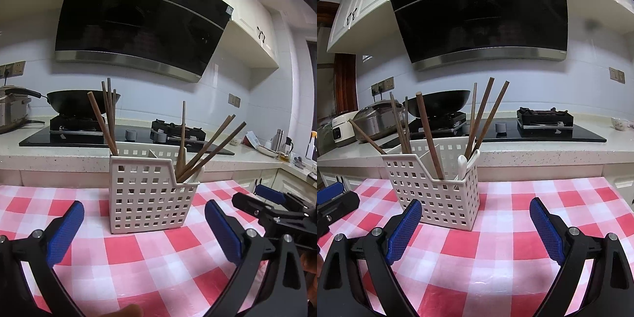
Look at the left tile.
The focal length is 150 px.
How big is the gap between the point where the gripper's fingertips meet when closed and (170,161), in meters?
0.09

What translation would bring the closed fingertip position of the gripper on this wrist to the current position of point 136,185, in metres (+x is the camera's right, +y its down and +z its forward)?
(-0.019, 0.002, 0.080)

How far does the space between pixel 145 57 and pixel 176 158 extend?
0.69 m

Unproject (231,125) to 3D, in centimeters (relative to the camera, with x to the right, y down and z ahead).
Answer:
(69.2, -30.8, 127.4)

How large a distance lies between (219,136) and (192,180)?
3.405 ft

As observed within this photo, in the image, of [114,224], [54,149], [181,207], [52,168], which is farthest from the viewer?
[54,149]

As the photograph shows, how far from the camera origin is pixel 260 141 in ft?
3.86

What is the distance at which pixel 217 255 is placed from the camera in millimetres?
215

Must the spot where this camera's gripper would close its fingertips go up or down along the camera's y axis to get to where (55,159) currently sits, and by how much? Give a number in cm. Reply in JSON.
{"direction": "up", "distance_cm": 3.4}

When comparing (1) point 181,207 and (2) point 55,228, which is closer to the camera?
(2) point 55,228

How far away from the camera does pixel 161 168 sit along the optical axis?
0.21 metres

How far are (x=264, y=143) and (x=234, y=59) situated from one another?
2.665 ft

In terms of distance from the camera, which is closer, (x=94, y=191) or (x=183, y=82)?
(x=94, y=191)

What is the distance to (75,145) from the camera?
362 mm

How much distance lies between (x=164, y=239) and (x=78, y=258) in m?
0.15

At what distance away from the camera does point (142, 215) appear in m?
0.23

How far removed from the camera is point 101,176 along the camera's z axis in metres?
0.35

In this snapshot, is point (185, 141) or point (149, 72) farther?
point (149, 72)

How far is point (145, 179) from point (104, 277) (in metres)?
0.16

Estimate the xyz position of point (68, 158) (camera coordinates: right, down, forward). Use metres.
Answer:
(-0.195, 0.000, 0.288)

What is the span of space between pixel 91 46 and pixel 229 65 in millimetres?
1124

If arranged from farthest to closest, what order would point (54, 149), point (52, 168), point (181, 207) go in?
point (54, 149) → point (52, 168) → point (181, 207)

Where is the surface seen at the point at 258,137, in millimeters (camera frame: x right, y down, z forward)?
(958, -201, 1198)

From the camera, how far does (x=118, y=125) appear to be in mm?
786

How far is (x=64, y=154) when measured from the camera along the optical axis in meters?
0.29

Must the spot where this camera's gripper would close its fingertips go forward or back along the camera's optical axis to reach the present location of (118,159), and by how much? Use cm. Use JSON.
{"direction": "forward", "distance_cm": 5.7}

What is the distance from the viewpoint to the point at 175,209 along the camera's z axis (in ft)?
0.83
